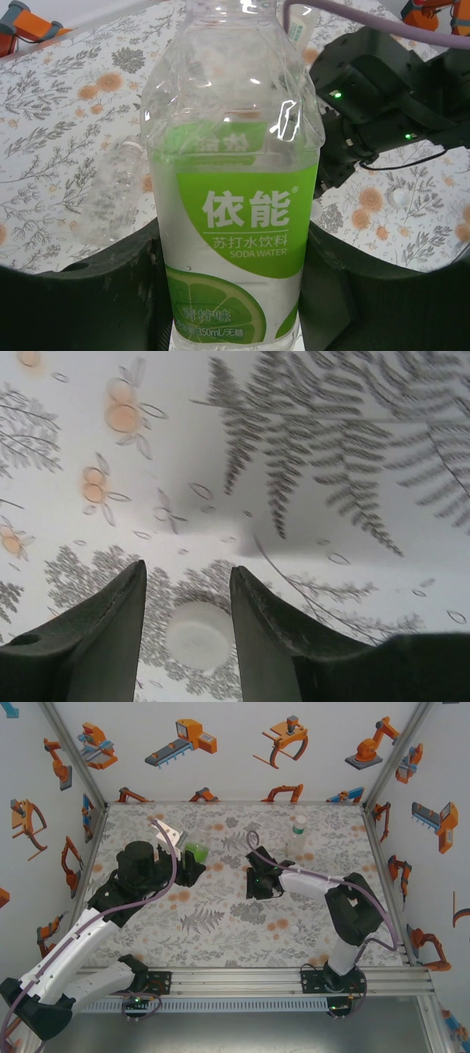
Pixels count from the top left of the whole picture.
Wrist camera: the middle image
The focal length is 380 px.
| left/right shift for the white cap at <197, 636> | right by 0.5 cm |
